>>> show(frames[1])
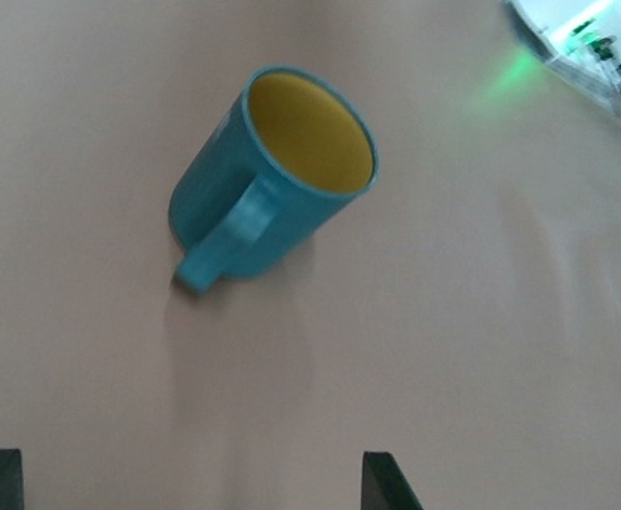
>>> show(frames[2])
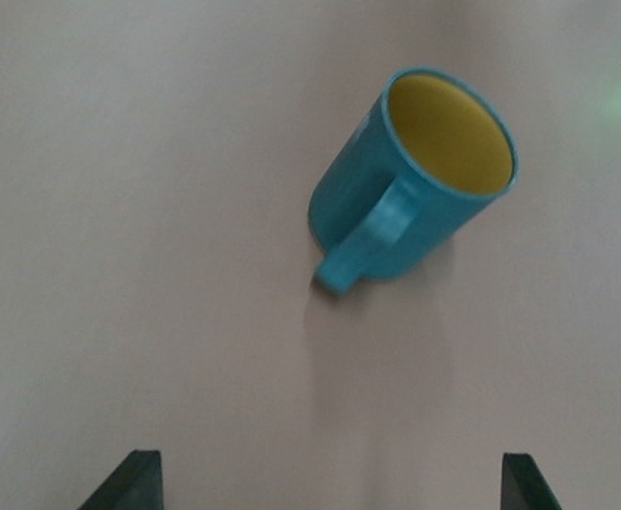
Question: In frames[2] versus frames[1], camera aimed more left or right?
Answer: left

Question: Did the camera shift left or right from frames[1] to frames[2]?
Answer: left

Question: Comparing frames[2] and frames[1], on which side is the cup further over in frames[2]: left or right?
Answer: right

